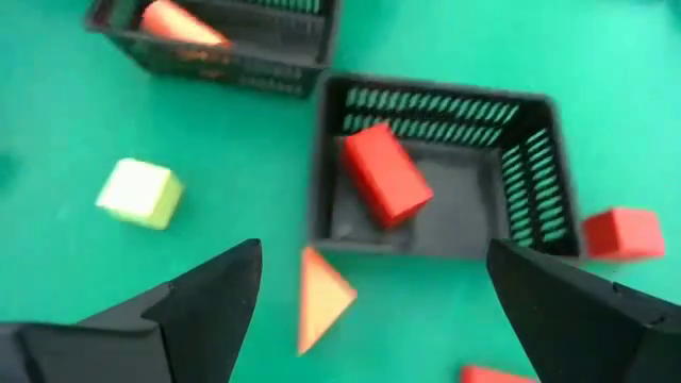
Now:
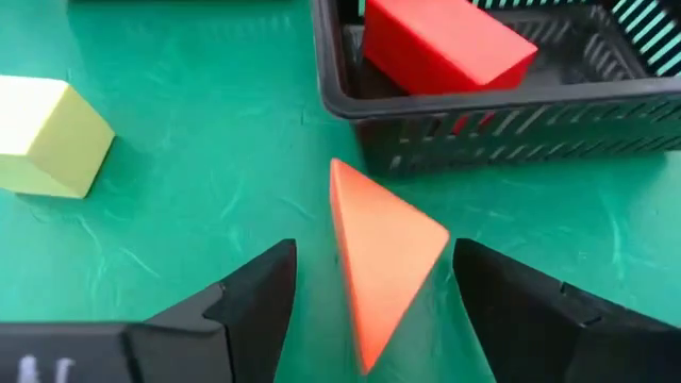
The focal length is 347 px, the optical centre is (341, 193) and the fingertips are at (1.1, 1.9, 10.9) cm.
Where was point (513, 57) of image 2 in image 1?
[414, 201]
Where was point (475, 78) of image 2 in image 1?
[390, 211]
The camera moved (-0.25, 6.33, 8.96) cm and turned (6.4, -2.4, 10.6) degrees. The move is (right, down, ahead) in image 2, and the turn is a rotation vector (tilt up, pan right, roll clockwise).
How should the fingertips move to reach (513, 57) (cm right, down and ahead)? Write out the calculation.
Match in image 1: (414, 201)
Lens distortion: small
Without the rotation = (414, 201) rotated by (-6.4, 2.4, -10.6) degrees = (434, 225)
Parallax in y = 225 - 57 = 168 px
Pixels from centre = 225 - 193 = 32 px
Depth = (focal length * move down - pixels from centre * move ahead) / parallax = (347 * 6.33 - 32 * 8.96) / 168 = (2196.51 - 286.72) / 168 = 1909.79 / 168 = 11.4 cm
Right of the camera = (x - centre x) * depth / focal length = (513 - 341) * 11.4 / 347 = 5.7 cm
Down from the camera = (y - centre y) * depth / focal length = (57 - 193) * 11.4 / 347 = -4.5 cm
From the fingertips = (right, down, depth) - fingertips = (5.7, -4.5, 11.4) - (1.1, 1.9, 10.9) = (4.6, -6.4, 0.5) cm
Between the fingers? no
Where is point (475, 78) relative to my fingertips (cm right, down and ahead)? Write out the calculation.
Match in image 1: (390, 211)
Lens distortion: small
Without the rotation = (390, 211) rotated by (-6.4, 2.4, -10.6) degrees = (412, 239)
Parallax in y = 239 - 78 = 161 px
Pixels from centre = 239 - 193 = 46 px
Depth = (focal length * move down - pixels from centre * move ahead) / parallax = (347 * 6.33 - 46 * 8.96) / 161 = (2196.51 - 412.16) / 161 = 1784.35 / 161 = 11.1 cm
Right of the camera = (x - centre x) * depth / focal length = (475 - 341) * 11.1 / 347 = 4.3 cm
Down from the camera = (y - centre y) * depth / focal length = (78 - 193) * 11.1 / 347 = -3.7 cm
From the fingertips = (right, down, depth) - fingertips = (4.3, -3.7, 11.1) - (1.1, 1.9, 10.9) = (3.2, -5.6, 0.2) cm
Between the fingers? no
